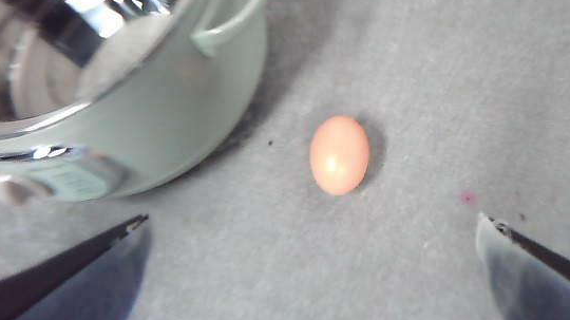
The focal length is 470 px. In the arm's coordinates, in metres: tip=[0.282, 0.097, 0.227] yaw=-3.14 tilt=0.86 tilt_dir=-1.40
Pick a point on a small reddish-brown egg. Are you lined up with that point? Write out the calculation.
Small reddish-brown egg: at (340, 154)
Where the gripper would land if lowered vertically: (382, 316)
Gap right in the image ≈ -0.021 m
Gap up in the image ≈ 0.101 m
Image right, in the arm's axes = (cos(yaw), sin(yaw)) = (cos(-3.14), sin(-3.14)) = (-1.000, -0.002)
Image up, in the arm's axes = (-sin(yaw), cos(yaw)) = (0.002, -1.000)
Move = gap right · image right + gap up · image up = -0.021 · (-1.000, -0.002) + 0.101 · (0.002, -1.000) = (0.021, -0.101) m
New position = tip + move = (0.282, 0.097) + (0.021, -0.101) = (0.303, -0.004) m
Length of the move = √(0.021² + (-0.101)²) = 0.103 m
Lined up (within 0.02 m)? 0.103 ≥ 0.02, so no
